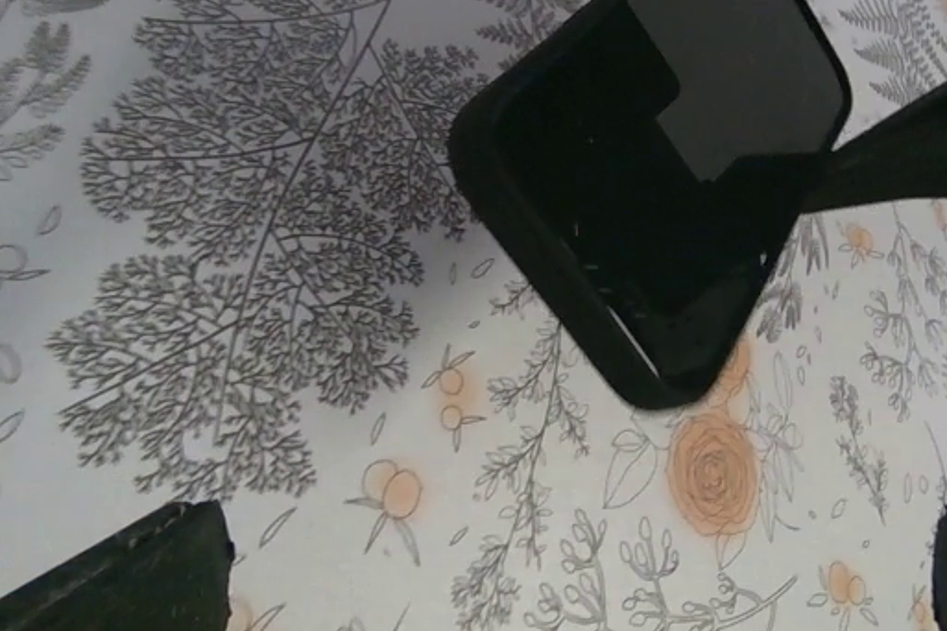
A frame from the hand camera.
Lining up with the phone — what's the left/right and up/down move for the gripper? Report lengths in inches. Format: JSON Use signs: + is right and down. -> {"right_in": 0.5, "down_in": -0.8}
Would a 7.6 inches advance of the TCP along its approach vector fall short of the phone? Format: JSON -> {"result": false}
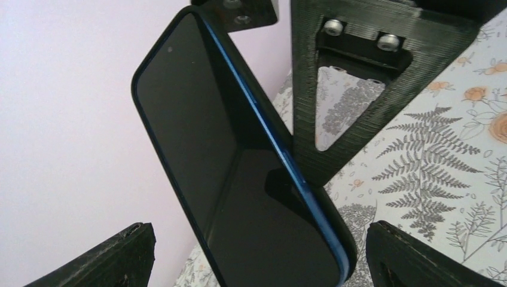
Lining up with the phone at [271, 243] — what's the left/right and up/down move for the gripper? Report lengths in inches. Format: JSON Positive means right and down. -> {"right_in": 0.2, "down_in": 0.8}
